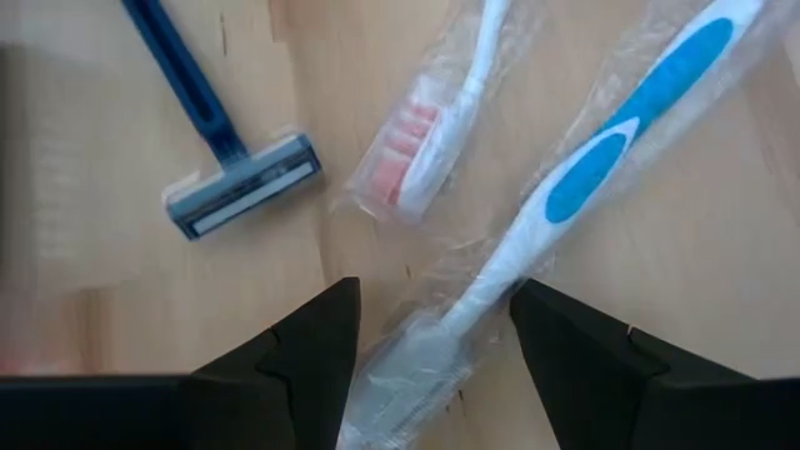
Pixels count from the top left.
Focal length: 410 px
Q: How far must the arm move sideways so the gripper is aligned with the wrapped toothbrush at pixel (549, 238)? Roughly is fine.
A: 3 centimeters right, approximately.
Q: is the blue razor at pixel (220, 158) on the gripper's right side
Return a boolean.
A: False
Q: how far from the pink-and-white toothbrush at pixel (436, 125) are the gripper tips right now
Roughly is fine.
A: roughly 5 centimeters
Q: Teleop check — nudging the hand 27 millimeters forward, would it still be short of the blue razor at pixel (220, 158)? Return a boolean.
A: False
